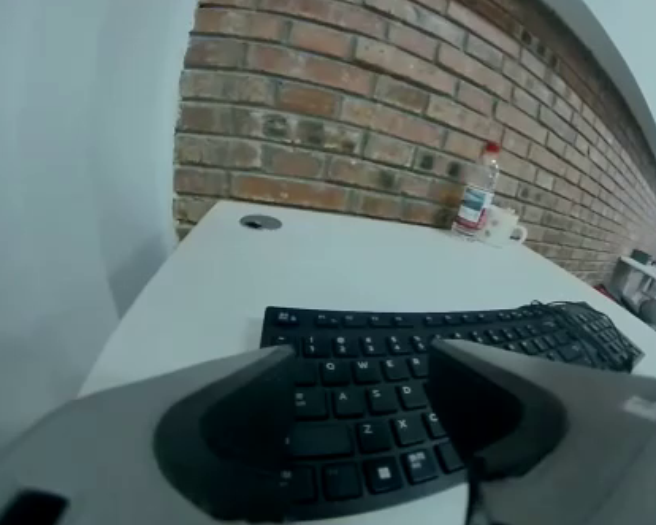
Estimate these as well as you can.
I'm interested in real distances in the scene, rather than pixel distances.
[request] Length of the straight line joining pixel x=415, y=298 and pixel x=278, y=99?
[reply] Around 15.2 inches
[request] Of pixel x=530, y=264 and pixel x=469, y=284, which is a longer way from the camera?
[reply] Pixel x=530, y=264
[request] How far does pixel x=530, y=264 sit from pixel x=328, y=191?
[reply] Around 18.6 inches
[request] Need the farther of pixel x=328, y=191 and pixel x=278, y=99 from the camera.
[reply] Pixel x=328, y=191
